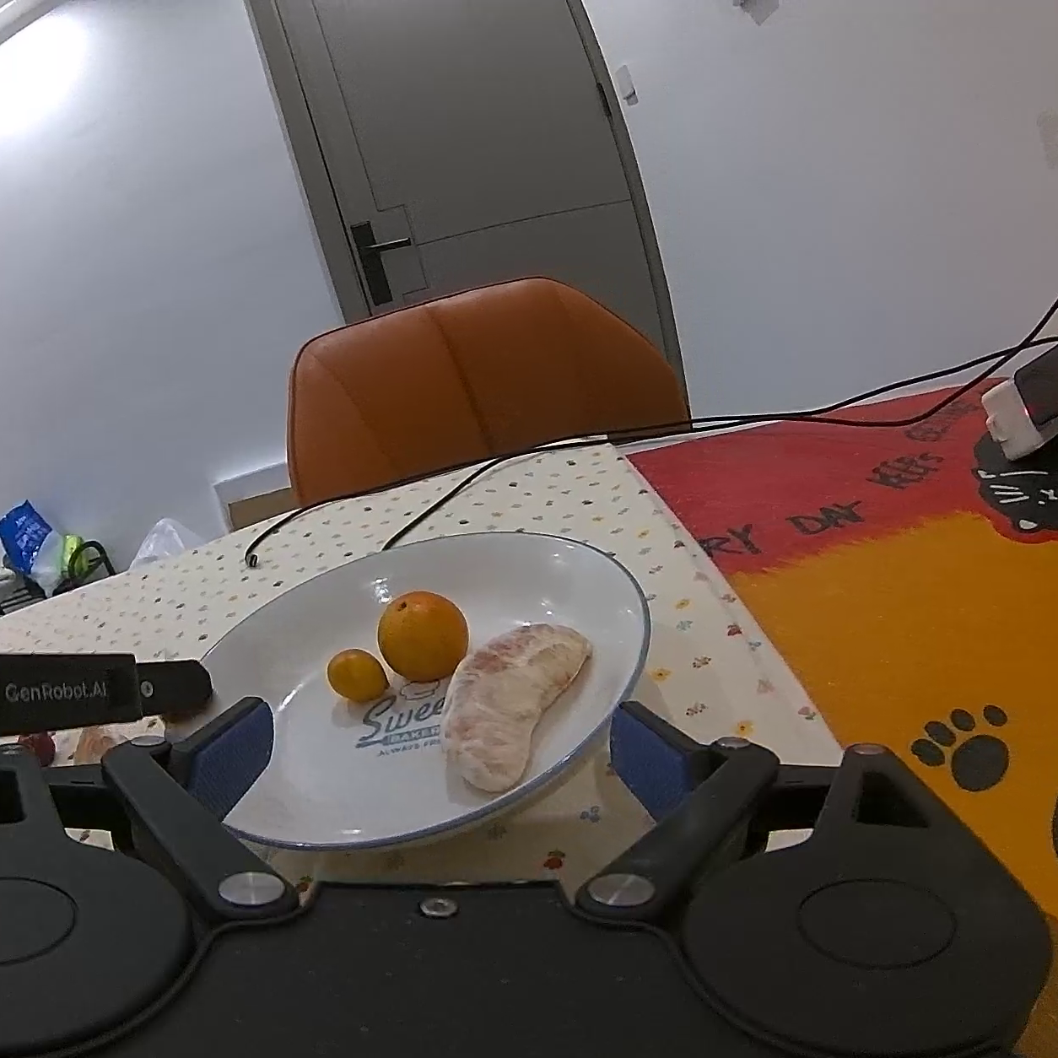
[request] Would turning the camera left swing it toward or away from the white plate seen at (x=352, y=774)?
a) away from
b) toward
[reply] b
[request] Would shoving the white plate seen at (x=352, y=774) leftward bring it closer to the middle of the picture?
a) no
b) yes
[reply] a
